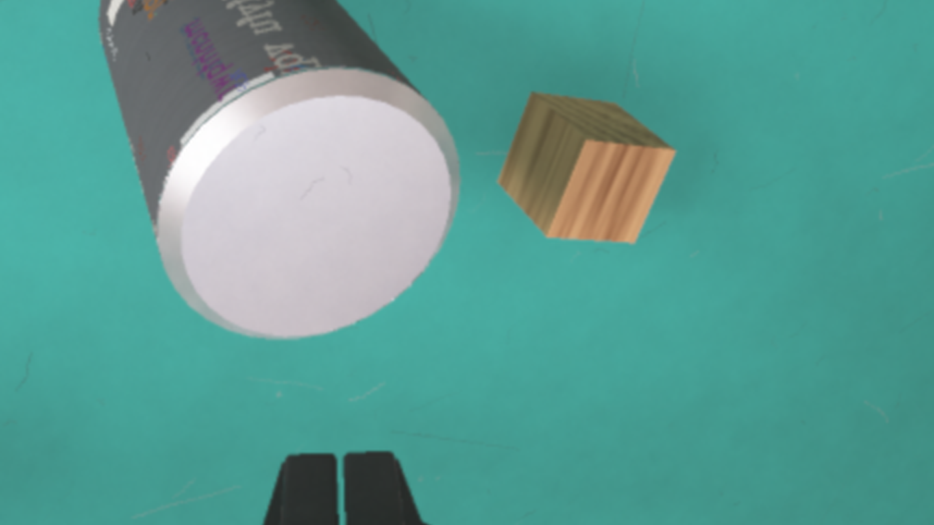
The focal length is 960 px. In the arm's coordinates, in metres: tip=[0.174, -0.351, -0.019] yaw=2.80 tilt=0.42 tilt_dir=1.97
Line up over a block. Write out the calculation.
Block: at (584, 168)
Where the gripper would land: (247, 279)
Gap right in the picture ≈ 0.134 m
Gap up in the picture ≈ -0.050 m, after correcting for the viewing angle (in raw pixels, the point is above the landing spot)
Picture right, in the arm's axes = (cos(yaw), sin(yaw)) = (cos(2.80), sin(2.80)) = (-0.942, 0.335)
Picture up, in the arm's axes = (-sin(yaw), cos(yaw)) = (-0.335, -0.942)
Move = gap right × picture right + gap up × picture up = 0.134 × (-0.942, 0.335) + (-0.050) × (-0.335, -0.942) = (-0.109, 0.092) m
Goal = tip + move = (0.174, -0.351) + (-0.109, 0.092) = (0.065, -0.259) m
Length of the move = √((-0.109)² + 0.092²) = 0.143 m
Lined up before moving (within 0.02 m)? 0.143 ≥ 0.02, so no
